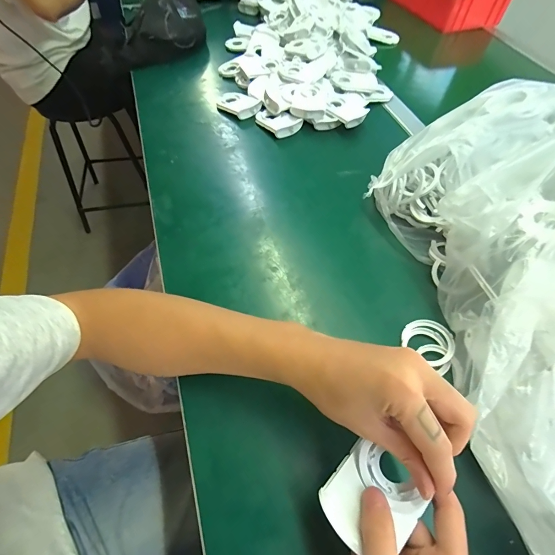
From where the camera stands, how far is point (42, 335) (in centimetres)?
25.1

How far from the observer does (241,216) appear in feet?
1.44

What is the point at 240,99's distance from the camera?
589 millimetres

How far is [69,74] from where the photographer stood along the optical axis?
3.242 ft

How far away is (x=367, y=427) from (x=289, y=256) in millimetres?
237

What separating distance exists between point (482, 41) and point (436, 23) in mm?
166

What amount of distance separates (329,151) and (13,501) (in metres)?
0.62

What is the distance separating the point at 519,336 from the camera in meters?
0.26

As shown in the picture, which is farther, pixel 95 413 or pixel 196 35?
pixel 95 413

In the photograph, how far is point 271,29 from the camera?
72.6cm

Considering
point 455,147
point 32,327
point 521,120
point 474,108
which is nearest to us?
point 32,327

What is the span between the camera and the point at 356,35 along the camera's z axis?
0.71 metres

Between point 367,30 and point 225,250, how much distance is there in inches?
29.35

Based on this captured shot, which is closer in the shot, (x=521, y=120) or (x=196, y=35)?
(x=521, y=120)

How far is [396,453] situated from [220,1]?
117.5 cm

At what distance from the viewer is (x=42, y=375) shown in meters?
0.26

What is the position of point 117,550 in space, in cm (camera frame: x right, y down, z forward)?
(-17.6, 30.1, 35.4)

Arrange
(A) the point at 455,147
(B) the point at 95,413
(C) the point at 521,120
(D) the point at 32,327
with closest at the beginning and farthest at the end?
(D) the point at 32,327 → (A) the point at 455,147 → (C) the point at 521,120 → (B) the point at 95,413

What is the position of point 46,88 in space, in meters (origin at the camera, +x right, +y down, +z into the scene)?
(-0.733, -0.599, 1.017)

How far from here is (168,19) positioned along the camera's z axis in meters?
0.66

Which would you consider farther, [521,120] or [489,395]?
[521,120]

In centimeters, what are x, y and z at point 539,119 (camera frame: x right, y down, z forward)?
(31.0, -18.7, 38.0)

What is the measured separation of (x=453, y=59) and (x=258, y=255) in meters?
0.96
